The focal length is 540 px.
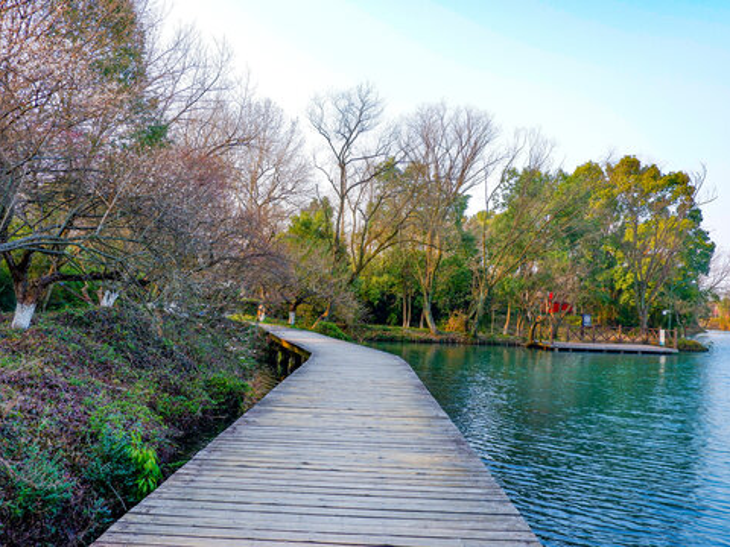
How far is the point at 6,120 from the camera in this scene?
21.7 ft

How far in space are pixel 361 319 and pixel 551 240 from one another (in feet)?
41.5

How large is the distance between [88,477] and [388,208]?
29.5 meters

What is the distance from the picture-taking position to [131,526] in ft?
11.2

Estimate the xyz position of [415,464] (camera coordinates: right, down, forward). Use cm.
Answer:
(47, 179, 509)

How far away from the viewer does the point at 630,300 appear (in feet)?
132

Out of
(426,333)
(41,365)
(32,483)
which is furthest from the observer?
(426,333)

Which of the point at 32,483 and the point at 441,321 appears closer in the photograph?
the point at 32,483

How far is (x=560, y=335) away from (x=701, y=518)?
3123 centimetres

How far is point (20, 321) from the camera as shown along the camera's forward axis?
8720mm

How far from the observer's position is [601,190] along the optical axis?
131ft

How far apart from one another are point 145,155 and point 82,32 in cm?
242

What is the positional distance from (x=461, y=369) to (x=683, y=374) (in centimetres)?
952

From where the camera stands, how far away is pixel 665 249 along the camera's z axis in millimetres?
37377

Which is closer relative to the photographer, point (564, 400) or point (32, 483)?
point (32, 483)

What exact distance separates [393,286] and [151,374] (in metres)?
28.6

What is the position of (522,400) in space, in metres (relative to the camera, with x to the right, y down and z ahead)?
(3.95, 3.21, 13.87)

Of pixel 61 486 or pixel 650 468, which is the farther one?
pixel 650 468

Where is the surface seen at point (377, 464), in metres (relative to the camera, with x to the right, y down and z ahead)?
(0.11, 1.78, 5.05)

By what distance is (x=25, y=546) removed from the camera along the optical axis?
13.2 feet

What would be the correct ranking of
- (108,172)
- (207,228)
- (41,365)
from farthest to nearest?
(207,228)
(108,172)
(41,365)

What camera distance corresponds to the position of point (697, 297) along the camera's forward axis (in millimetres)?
41988

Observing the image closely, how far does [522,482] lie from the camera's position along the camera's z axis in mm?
7427
